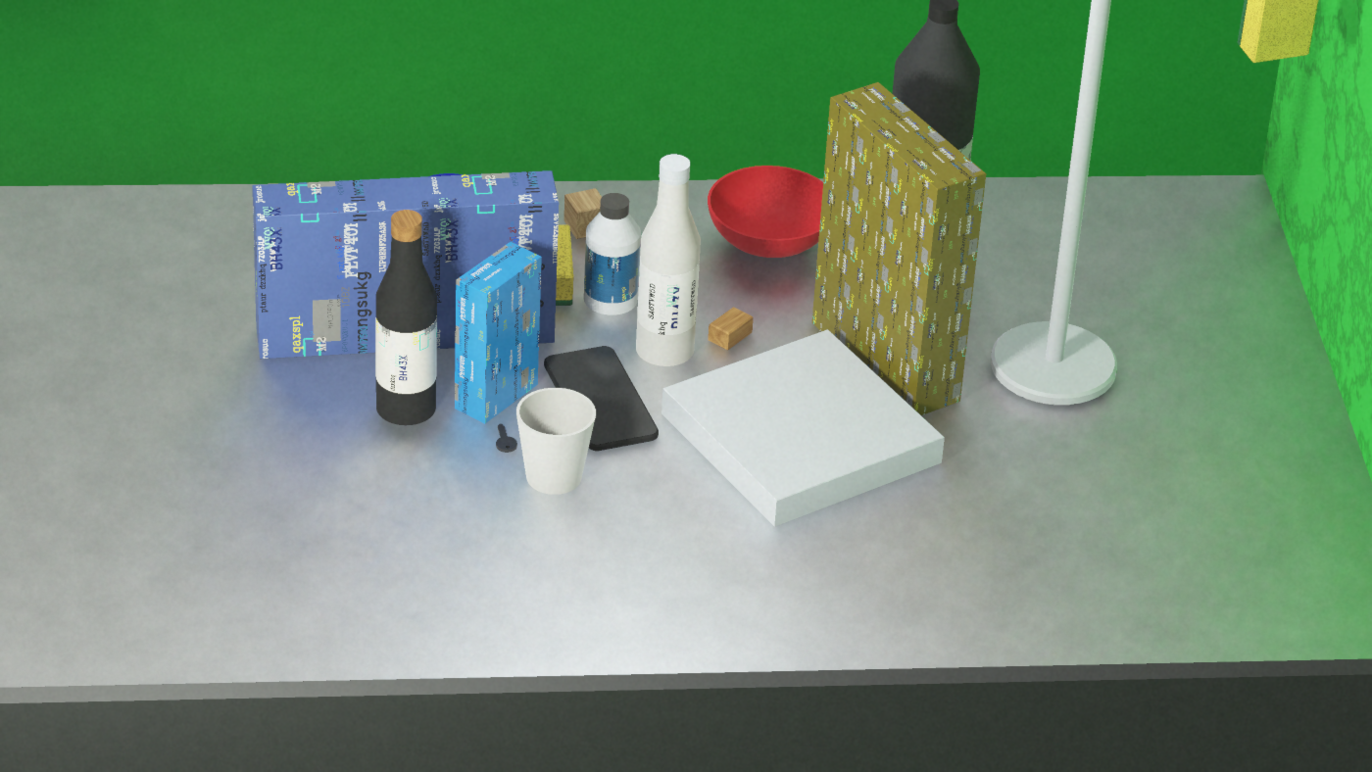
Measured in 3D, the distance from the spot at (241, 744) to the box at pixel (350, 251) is 0.73 m.
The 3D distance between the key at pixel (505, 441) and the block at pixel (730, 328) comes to 0.28 m.
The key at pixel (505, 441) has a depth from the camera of 3.82 m.
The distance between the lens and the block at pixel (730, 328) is 3.95 m.
